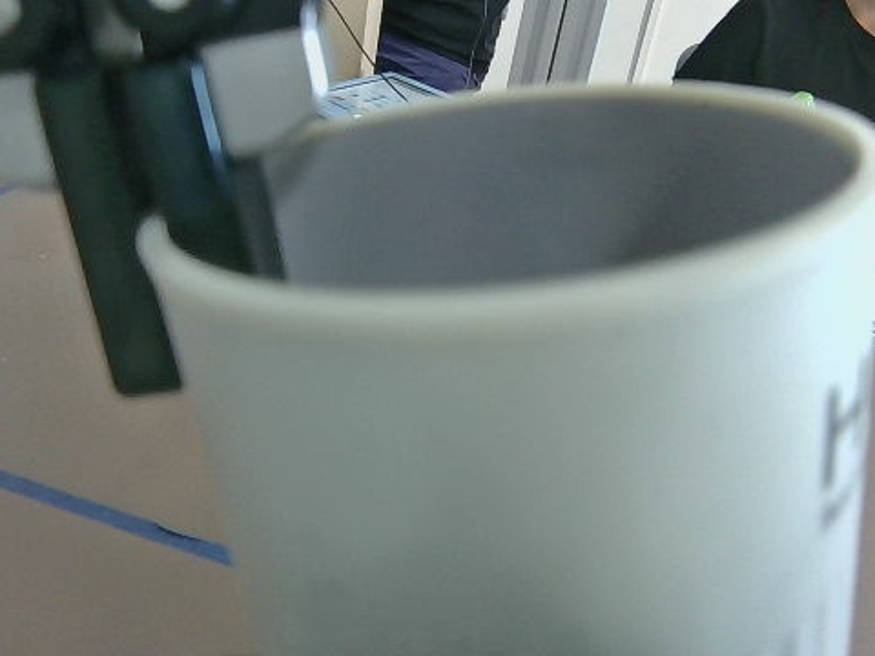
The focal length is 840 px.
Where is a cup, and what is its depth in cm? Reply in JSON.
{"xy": [542, 409], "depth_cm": 7.7}
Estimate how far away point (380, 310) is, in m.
0.076
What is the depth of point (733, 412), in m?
0.082
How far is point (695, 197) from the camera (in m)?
0.133
